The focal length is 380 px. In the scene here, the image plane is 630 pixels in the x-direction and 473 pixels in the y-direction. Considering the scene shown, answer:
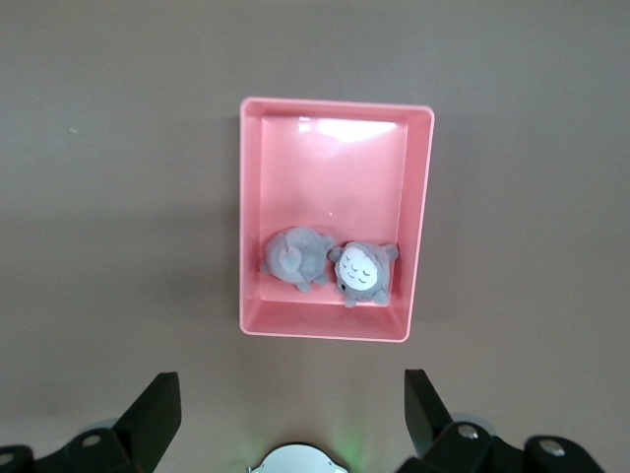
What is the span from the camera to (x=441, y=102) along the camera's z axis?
555mm

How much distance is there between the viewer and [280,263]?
1.801 ft

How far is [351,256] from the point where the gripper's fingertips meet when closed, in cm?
40.2

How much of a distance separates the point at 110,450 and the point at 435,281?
579 millimetres

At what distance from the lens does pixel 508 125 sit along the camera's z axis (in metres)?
0.56

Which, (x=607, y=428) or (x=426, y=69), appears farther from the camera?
(x=607, y=428)

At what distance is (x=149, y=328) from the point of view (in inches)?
25.68

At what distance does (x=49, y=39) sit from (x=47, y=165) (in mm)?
181

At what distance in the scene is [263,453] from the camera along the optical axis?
71.1cm

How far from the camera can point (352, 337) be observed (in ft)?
1.80

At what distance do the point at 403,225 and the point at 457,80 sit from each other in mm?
223

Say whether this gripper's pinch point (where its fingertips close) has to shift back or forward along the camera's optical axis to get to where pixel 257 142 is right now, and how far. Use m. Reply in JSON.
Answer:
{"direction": "forward", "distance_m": 0.387}

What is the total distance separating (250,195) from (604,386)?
691 mm

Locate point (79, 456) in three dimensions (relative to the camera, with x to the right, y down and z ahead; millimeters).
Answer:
(-61, 56, 97)

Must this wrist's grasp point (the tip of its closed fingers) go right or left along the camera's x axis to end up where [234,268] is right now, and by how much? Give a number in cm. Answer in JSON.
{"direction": "left", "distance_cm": 12.4}

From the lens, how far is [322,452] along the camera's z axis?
0.70 metres

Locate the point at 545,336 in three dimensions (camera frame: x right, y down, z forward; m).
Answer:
(0.388, 0.167, 0.642)

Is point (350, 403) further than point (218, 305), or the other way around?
point (350, 403)

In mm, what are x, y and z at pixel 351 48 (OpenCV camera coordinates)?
(49, -269, 540)

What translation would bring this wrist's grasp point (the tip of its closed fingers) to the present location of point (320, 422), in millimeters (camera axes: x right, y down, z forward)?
(16, 276, 528)

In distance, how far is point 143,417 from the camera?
4.64 inches

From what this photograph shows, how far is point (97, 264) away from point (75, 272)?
0.142 ft

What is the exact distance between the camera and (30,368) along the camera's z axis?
67.6 centimetres

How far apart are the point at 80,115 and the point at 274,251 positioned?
0.36m

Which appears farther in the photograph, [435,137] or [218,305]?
[218,305]
